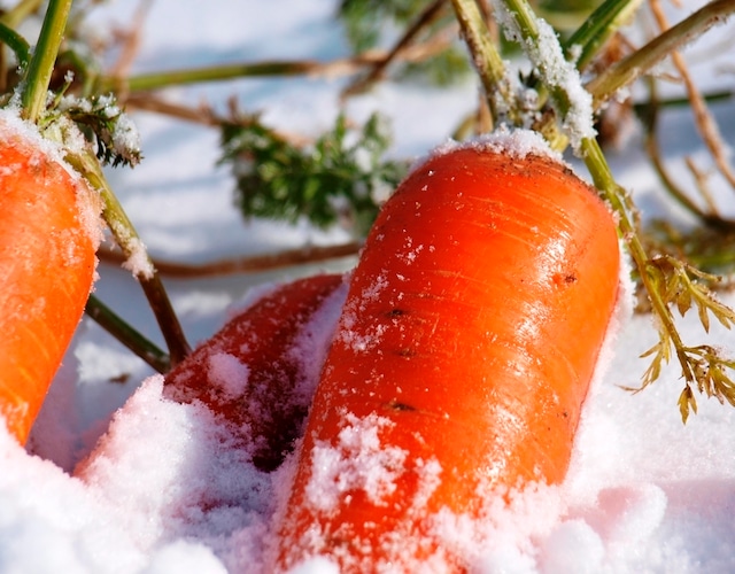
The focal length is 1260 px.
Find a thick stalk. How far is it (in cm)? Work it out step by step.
Pixel: (137, 255)
Opposite edges: (82, 154), (185, 356)
Size in the image = √((185 - 82)² + (356 - 154)²) = 227 px
Real size ≈ 4.4 cm
Depth = focal length · real size / size in the image = 1260 · 4.4 / 227 = 24.4 cm
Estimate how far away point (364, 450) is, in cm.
21.0
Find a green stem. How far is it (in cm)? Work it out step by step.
Pixel: (634, 243)
Opposite edges: (588, 138), (691, 379)
Size in the image = √((691 - 588)² + (379 - 138)²) = 262 px
Real size ≈ 5.0 cm
Depth = focal length · real size / size in the image = 1260 · 5.0 / 262 = 24.0 cm
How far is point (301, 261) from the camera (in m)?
0.316
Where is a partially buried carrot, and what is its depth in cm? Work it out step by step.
Pixel: (455, 356)
Opposite edges: (345, 569), (555, 160)
Size in the image = √((555 - 345)² + (569 - 160)²) = 460 px
Real size ≈ 8.0 cm
Depth = focal length · real size / size in the image = 1260 · 8.0 / 460 = 21.9 cm
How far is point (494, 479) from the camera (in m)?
0.211
